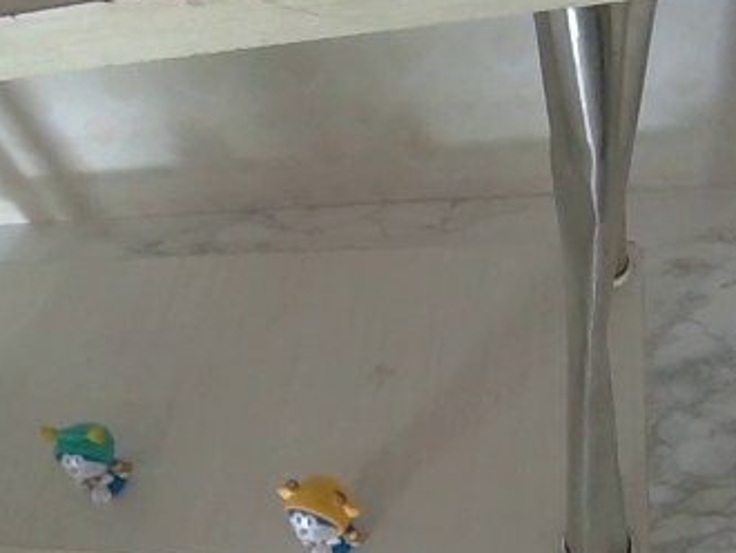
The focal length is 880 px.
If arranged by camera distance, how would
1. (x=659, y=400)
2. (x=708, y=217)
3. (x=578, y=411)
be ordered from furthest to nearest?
(x=708, y=217)
(x=659, y=400)
(x=578, y=411)

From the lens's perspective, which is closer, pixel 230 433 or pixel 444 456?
pixel 444 456

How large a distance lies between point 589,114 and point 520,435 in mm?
250

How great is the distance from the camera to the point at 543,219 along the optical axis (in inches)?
23.25

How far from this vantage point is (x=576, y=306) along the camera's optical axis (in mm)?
237

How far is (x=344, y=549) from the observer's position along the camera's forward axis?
0.39 metres

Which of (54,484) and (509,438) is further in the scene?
(54,484)

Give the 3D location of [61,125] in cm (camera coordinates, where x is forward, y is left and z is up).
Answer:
(62.1, 21.6, 10.6)

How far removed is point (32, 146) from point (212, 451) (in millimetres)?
317

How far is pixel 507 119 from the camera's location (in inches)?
22.17

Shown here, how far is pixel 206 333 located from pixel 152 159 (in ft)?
0.61

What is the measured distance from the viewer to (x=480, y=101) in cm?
55.5

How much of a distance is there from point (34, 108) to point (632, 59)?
0.52 metres

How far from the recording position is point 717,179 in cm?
57.4

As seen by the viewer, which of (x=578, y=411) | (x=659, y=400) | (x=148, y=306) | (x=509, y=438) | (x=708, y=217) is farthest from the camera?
(x=708, y=217)

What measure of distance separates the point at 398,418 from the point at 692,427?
162 millimetres

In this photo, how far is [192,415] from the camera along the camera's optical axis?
463mm

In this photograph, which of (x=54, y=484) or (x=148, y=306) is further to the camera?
(x=148, y=306)

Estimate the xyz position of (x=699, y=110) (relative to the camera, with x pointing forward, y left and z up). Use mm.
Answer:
(538, -193, 96)

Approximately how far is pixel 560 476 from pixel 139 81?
371 mm

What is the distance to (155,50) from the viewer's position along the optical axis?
7.20 inches

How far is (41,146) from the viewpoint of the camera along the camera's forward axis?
2.100 feet

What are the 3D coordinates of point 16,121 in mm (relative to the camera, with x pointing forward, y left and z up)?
(623, 250, 110)
